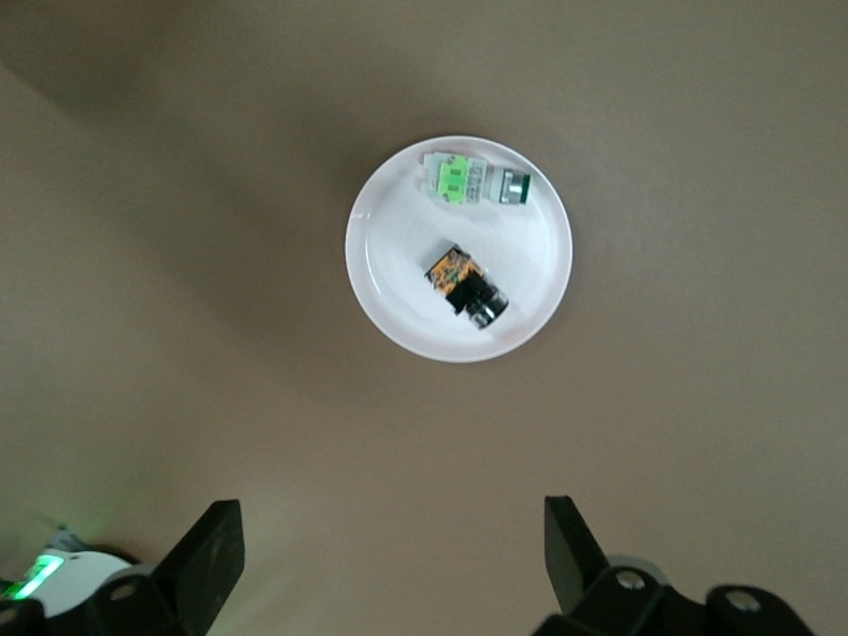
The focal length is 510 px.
Input: What move in the plane normal to the approach direction makes the tool tip face the switch located at 465,284 head-on? Reply in plain English.
Output: Correction is 4.4cm right and 5.9cm up.
Input: With 20cm more along my pointing direction, would I still be short of the plate located at 395,273? (yes/no)
Output: yes
Input: Forward gap along the gripper's pointing direction between gripper tips and the switch located at 465,284? Reply in plain English.
Output: About 25.6cm, forward only.
